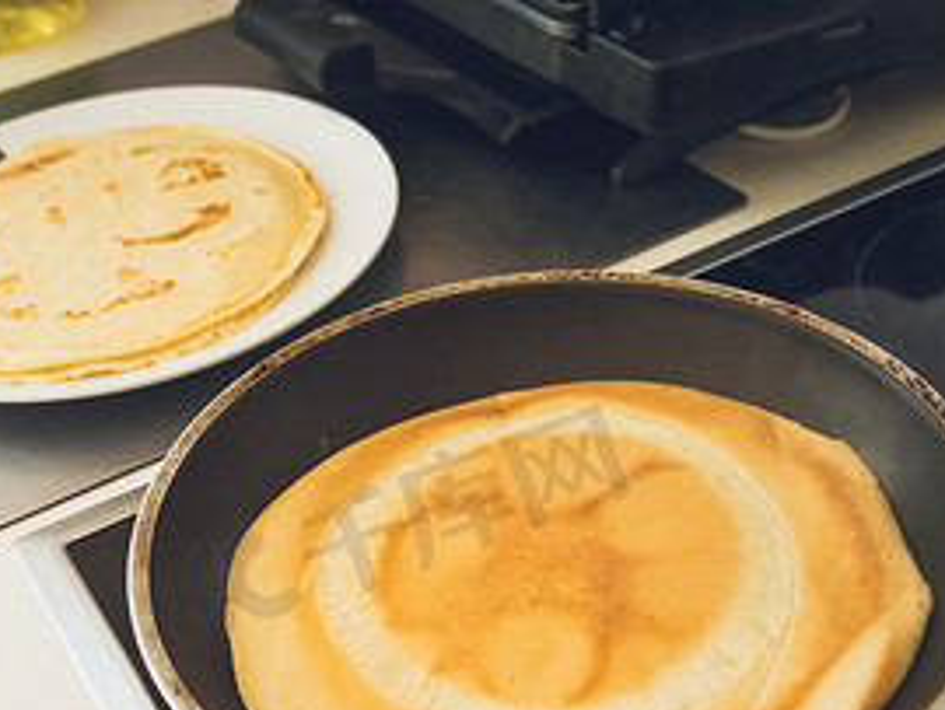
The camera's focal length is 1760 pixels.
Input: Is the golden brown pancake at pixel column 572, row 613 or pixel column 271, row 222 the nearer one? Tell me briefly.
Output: I'd say the golden brown pancake at pixel column 572, row 613.
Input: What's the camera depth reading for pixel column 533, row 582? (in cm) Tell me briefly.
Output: Somewhere near 56.0cm.
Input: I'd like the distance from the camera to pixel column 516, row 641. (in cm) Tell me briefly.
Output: The depth is 54.3cm.
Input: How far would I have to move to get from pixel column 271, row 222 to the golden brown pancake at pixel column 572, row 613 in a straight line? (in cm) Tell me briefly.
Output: About 27.6cm, straight-line.
